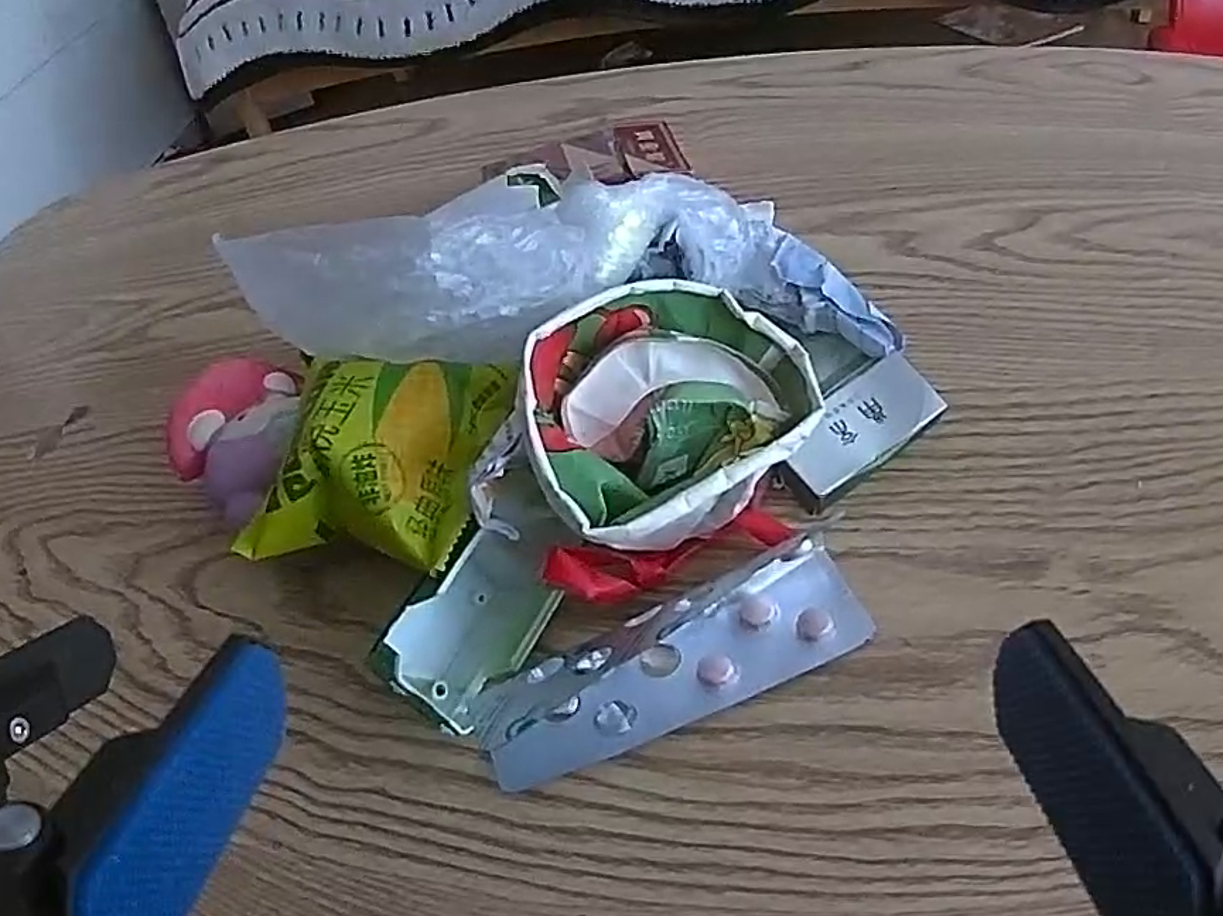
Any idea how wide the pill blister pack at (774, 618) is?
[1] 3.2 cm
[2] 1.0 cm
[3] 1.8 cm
1
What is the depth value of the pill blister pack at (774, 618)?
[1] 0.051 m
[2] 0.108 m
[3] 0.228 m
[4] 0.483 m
3
